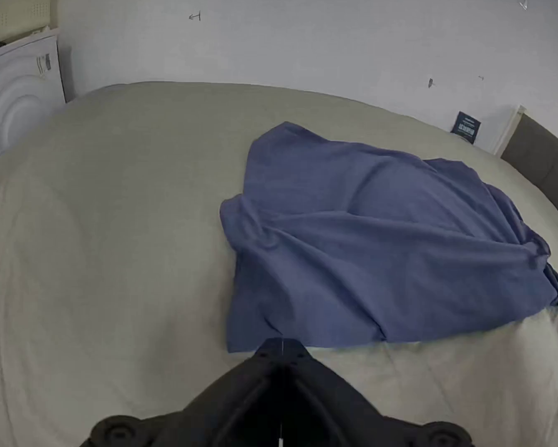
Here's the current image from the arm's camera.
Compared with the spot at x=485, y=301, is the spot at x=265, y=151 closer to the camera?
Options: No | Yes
No
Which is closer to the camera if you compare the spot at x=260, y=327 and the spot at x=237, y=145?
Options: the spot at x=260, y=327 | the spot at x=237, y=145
the spot at x=260, y=327
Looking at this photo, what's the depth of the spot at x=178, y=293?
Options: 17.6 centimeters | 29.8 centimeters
17.6 centimeters
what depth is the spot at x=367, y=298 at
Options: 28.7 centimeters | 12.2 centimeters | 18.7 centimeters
18.7 centimeters
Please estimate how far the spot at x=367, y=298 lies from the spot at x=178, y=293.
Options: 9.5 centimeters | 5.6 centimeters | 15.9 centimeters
15.9 centimeters
